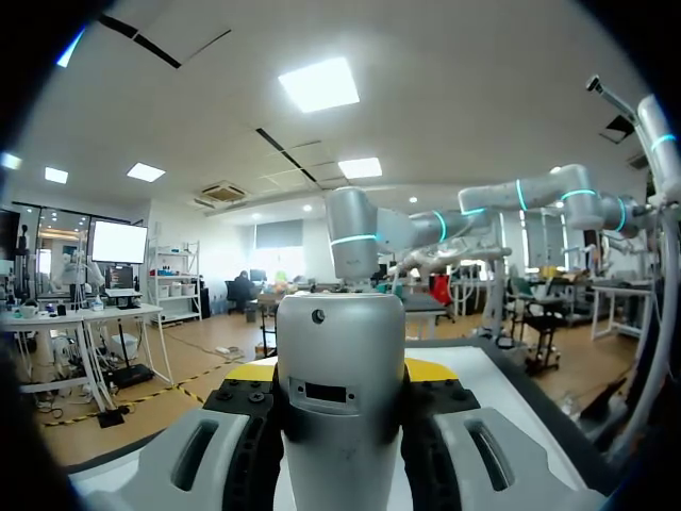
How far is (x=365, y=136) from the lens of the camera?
242.4 cm

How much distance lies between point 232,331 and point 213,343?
77.5 centimetres

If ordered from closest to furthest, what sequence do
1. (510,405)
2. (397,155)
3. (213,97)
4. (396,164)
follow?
(510,405) < (213,97) < (397,155) < (396,164)

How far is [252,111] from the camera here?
1.745 m

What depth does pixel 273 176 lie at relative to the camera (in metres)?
3.421

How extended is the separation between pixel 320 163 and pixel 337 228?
3038mm

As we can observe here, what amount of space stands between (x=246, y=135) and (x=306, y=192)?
212.9cm

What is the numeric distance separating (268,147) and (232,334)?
2.974 metres

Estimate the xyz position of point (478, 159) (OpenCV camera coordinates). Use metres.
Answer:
(1.976, -1.558, 2.679)

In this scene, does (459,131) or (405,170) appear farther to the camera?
(405,170)

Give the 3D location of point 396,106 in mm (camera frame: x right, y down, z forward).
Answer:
(510, -1579, 1834)

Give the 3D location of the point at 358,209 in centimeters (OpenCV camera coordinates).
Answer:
(2.5, -11.0, 44.6)

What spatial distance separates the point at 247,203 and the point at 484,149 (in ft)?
15.119

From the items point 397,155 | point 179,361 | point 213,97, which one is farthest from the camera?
point 397,155

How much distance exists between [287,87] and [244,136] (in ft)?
3.355

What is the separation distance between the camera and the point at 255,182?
358.6cm

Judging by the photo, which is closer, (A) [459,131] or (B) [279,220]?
(A) [459,131]

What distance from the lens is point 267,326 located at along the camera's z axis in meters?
3.759

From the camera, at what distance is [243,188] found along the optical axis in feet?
12.398

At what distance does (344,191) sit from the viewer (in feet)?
1.476

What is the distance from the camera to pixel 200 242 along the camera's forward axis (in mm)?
4500

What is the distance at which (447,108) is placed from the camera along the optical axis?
1733mm
